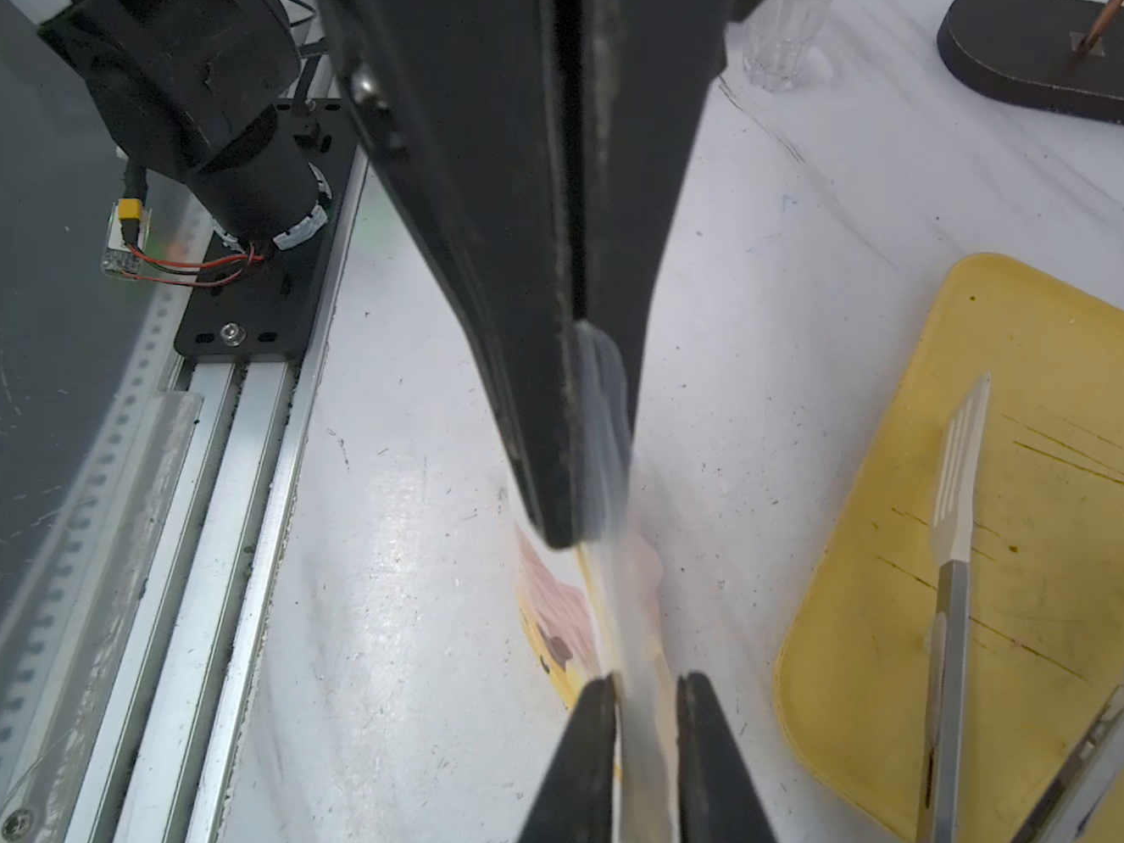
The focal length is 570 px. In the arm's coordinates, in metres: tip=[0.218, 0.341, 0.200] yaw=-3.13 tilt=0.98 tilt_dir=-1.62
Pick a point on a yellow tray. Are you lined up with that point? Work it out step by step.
Yellow tray: pixel (1088, 419)
Spot straight below the gripper: (610, 721)
Offset right in the image ≈ 0.266 m
Offset up in the image ≈ 0.142 m
Image right, in the arm's axes = (cos(yaw), sin(yaw)) = (cos(-3.13), sin(-3.13)) = (-1.000, -0.012)
Image up, in the arm's axes = (-sin(yaw), cos(yaw)) = (0.012, -1.000)
Move = offset right × image right + offset up × image up = 0.266 × (-1.000, -0.012) + 0.142 × (0.012, -1.000) = (-0.264, -0.145) m
Target = tip + move = (0.218, 0.341) + (-0.264, -0.145) = (-0.046, 0.196) m
Distance to move = √((-0.264)² + (-0.145)²) = 0.301 m
Lined up (within 0.02 m)? 0.301 ≥ 0.02, so no
